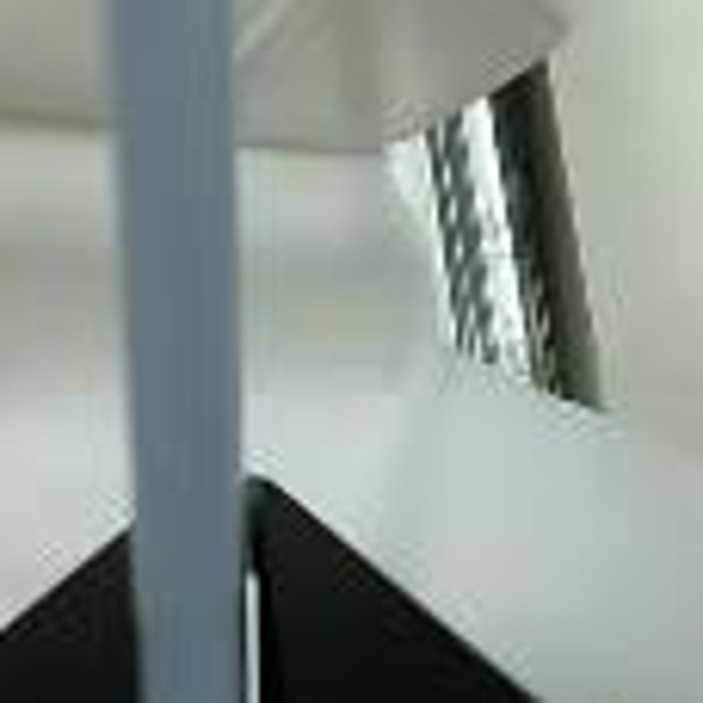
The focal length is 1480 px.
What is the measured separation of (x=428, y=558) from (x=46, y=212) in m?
0.107

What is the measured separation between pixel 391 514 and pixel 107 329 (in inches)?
2.86

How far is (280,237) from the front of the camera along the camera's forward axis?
304 millimetres

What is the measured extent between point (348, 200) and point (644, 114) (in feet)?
0.278

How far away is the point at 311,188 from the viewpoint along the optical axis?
1.017 feet

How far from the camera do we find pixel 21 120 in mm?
284

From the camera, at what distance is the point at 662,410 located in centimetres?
34.5

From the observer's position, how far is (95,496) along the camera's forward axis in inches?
10.80

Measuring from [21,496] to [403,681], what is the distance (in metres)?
0.207

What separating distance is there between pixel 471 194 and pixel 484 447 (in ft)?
0.192

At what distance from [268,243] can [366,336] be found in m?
0.030

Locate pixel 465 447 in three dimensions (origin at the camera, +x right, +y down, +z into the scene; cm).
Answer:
(2.4, 2.0, 32.2)

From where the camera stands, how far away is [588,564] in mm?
324

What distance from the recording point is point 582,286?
1.129ft

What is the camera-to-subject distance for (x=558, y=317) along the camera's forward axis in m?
0.341

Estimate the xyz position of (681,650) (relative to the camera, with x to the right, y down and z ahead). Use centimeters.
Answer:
(6.9, 6.3, 32.5)

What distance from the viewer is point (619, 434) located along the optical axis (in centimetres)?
33.6

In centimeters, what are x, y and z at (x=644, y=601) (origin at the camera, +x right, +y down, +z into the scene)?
(6.2, 5.3, 32.6)
